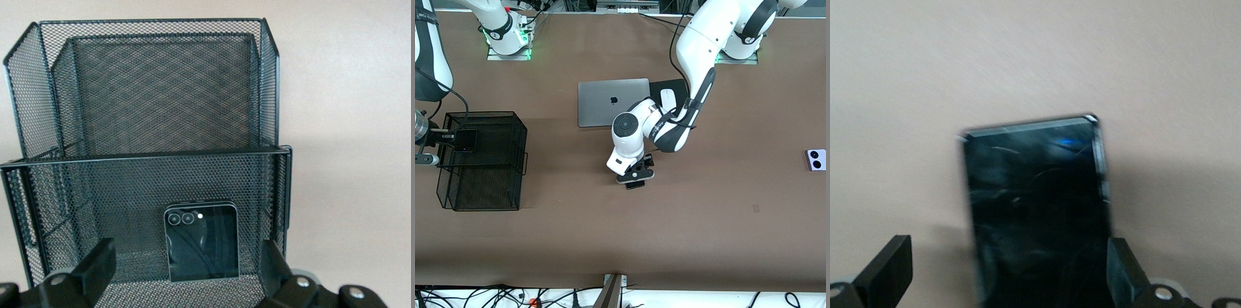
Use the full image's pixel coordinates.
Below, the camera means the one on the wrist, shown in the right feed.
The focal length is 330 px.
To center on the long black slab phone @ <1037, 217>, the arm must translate right.
